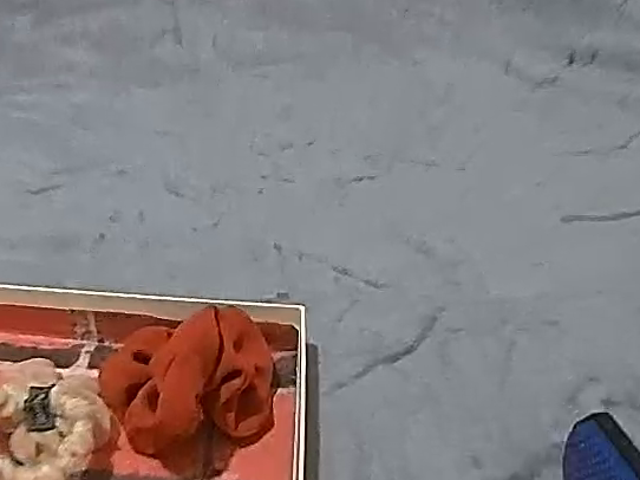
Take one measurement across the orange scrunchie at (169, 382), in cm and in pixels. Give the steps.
True size ≈ 7.9 cm
Edges: (112, 410), (273, 362)
Size in the image = √((273 − 112)² + (410 − 362)²) = 168 px
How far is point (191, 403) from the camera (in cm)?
29.6
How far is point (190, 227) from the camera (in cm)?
48.8
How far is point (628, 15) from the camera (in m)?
0.64
